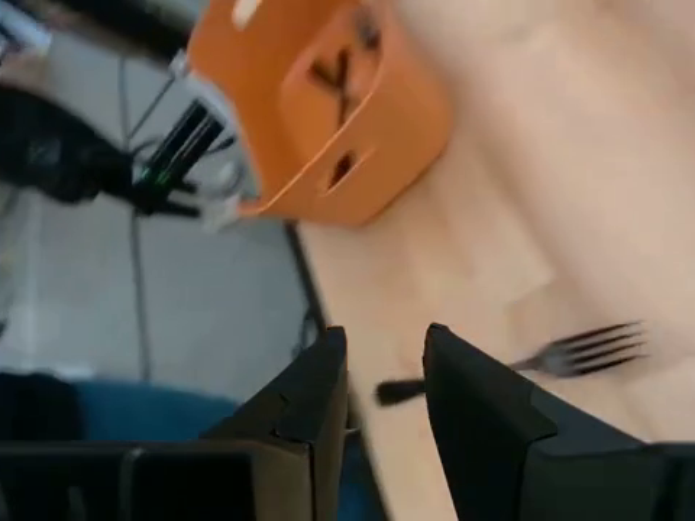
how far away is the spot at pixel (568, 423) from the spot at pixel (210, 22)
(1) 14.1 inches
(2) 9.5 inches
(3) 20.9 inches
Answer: (3)
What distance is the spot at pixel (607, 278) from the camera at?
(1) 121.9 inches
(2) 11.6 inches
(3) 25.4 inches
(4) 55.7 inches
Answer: (2)
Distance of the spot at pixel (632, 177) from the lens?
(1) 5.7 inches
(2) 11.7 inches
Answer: (2)
